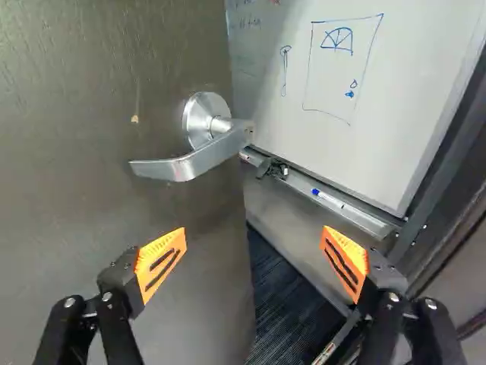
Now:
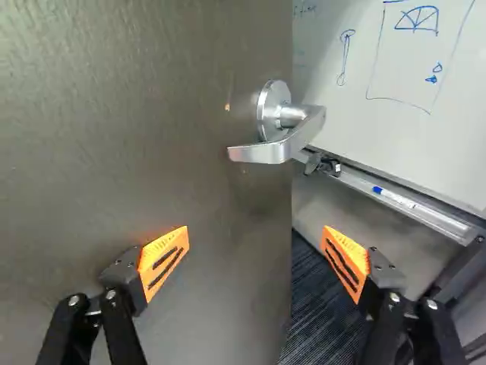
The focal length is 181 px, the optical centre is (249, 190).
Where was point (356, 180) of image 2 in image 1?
[299, 183]
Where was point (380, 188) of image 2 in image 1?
[317, 190]
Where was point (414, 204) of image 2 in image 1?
[342, 204]
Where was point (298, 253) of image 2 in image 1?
[260, 253]
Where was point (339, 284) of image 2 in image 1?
[296, 280]
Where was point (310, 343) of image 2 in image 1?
[267, 338]
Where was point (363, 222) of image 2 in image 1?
[313, 221]
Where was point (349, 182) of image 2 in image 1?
[294, 184]
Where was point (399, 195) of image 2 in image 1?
[332, 196]
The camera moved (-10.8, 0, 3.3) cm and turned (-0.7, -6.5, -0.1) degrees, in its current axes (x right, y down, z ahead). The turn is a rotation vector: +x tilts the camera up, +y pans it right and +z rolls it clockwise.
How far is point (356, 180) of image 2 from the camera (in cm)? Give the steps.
Same point in image 1: (299, 183)
Lens distortion: small
With the camera's turn undone = (299, 183) rotated by (0.7, 6.5, 0.1) degrees = (322, 181)
Parallax in x = 322 - 356 = -34 px
Pixels from centre = 322 - 249 = 73 px
Depth = (focal length * move right - pixels from centre * move ahead) / parallax = (181 * (-10.8) - 73 * 3.3) / (-34) = (-1954.8 - 240.9) / (-34) = -2195.7 / (-34) = 64.6 cm
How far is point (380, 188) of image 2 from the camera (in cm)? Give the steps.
Same point in image 1: (317, 190)
Lens distortion: small
With the camera's turn undone = (317, 190) rotated by (0.7, 6.5, 0.1) degrees = (342, 188)
Parallax in x = 342 - 380 = -38 px
Pixels from centre = 342 - 249 = 93 px
Depth = (focal length * move right - pixels from centre * move ahead) / parallax = (181 * (-10.8) - 93 * 3.3) / (-38) = (-1954.8 - 306.9) / (-38) = -2261.7 / (-38) = 59.5 cm
